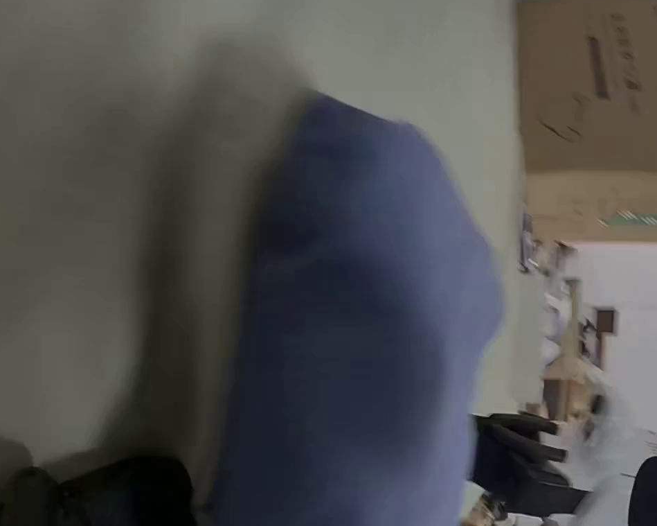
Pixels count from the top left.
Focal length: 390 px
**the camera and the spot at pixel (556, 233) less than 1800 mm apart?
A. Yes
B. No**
A.

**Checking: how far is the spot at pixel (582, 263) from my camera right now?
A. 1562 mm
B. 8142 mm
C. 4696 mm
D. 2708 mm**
D.

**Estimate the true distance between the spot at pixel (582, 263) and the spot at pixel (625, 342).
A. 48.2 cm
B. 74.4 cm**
B.

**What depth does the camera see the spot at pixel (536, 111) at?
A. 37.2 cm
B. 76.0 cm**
B.

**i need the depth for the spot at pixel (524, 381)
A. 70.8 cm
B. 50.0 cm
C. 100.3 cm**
A.

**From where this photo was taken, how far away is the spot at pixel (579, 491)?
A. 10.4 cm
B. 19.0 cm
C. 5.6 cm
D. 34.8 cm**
B.

